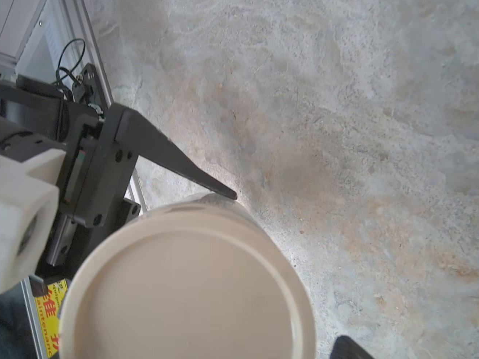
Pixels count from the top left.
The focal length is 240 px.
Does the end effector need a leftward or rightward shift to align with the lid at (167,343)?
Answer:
left
